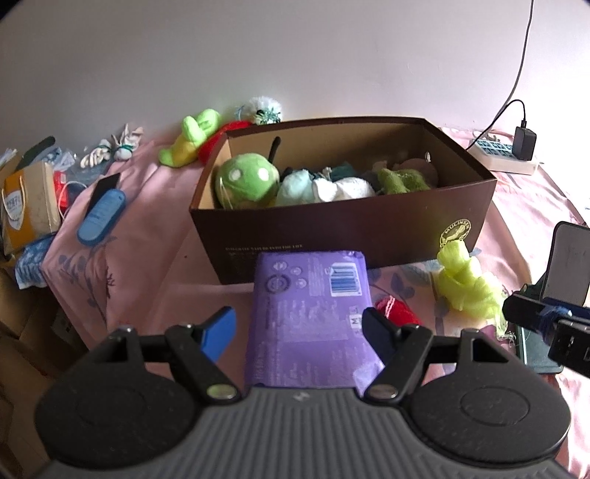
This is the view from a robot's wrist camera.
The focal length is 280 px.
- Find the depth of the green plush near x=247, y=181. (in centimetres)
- 30.2cm
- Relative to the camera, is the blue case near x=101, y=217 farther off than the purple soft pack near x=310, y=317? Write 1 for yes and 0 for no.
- 1
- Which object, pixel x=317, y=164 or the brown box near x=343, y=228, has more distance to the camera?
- pixel x=317, y=164
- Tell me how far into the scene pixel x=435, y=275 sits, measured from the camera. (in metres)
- 0.297m
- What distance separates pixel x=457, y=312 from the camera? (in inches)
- 10.1in
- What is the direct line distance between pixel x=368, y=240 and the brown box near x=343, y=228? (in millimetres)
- 35mm
